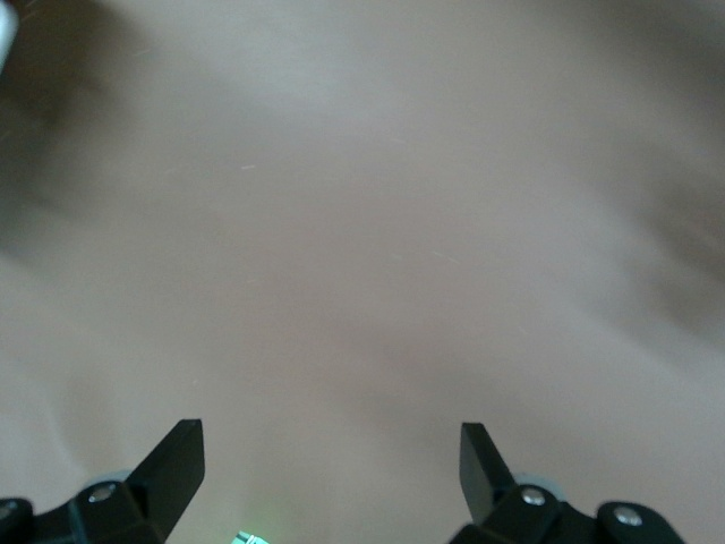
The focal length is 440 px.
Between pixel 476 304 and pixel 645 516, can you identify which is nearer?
pixel 645 516

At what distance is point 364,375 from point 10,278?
0.511 m

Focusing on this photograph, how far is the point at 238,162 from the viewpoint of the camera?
556 millimetres

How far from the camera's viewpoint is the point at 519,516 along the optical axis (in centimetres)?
9.9

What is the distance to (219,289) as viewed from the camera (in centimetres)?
59.1

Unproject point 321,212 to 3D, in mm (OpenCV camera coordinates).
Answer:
(-57, -78, 562)

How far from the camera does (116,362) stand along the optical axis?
0.621 metres

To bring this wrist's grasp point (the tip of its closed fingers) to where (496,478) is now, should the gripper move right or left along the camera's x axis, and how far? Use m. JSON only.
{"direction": "right", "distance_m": 0.045}

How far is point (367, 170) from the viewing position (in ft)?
1.799

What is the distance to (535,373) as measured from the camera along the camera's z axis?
586mm

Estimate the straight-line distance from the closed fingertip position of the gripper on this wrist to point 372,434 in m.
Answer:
0.484

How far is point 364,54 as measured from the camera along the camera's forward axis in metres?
0.523

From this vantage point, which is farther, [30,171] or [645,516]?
[30,171]

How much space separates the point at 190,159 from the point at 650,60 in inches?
22.33

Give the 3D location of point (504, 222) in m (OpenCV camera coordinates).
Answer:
(0.175, -0.064, 0.550)

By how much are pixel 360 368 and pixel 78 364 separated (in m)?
0.407

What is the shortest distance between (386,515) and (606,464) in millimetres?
319

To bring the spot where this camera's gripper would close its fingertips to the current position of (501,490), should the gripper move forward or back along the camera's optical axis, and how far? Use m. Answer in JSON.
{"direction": "back", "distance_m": 0.051}

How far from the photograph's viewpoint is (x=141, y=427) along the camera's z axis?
2.096 ft

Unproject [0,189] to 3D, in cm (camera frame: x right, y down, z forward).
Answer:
(-48.9, -11.2, 58.2)

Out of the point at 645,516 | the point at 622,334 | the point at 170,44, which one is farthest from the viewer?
the point at 622,334

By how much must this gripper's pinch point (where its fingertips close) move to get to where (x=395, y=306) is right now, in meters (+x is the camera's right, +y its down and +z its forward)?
(0.051, -0.017, 0.416)

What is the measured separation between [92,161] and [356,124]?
349 millimetres

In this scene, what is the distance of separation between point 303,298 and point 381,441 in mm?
232

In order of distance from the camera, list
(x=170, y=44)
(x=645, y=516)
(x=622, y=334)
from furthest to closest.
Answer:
(x=622, y=334) → (x=170, y=44) → (x=645, y=516)

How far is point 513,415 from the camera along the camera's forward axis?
59.9cm
